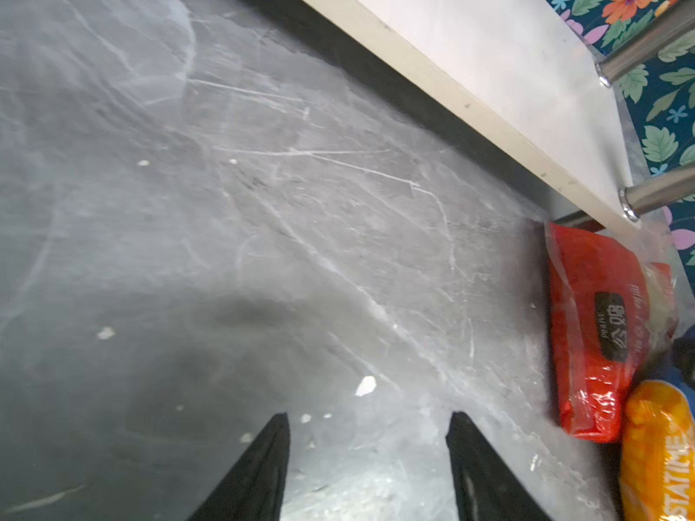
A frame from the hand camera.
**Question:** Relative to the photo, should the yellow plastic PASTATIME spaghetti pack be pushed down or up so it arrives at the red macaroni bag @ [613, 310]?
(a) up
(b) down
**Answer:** a

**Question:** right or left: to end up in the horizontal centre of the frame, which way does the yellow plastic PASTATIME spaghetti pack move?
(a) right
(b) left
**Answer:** b

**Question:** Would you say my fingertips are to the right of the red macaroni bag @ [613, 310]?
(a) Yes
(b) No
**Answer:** b

